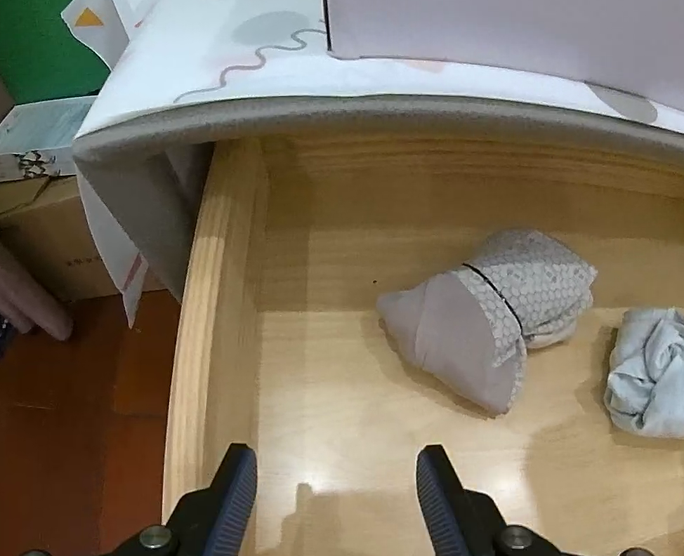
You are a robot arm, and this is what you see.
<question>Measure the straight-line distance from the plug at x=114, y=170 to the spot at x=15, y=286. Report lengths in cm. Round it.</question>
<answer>No plug visible</answer>
<question>Does the spot at x=648, y=137 lie beyond 30 cm of the camera? Yes or no?</question>
<answer>No</answer>
<question>Which one is closer to the lens, the spot at x=506, y=204 or the pale wooden drawer at x=229, y=346, in this image?</question>
<answer>The pale wooden drawer at x=229, y=346</answer>
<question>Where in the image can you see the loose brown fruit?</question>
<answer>No loose brown fruit in view</answer>
<question>How far away does the spot at x=131, y=519 sit from the point where this was shot, in cm? Round it.</question>
<answer>~47 cm</answer>
